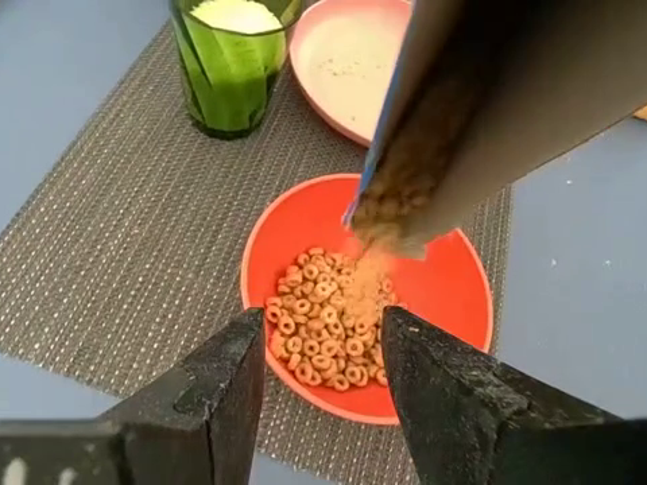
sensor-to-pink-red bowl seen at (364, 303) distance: 297 millimeters
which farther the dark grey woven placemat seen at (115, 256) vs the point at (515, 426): The dark grey woven placemat seen at (115, 256)
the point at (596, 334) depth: 363 millimeters
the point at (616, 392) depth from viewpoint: 343 millimeters
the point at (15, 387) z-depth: 239 millimeters
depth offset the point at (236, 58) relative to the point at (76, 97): -62 millimeters
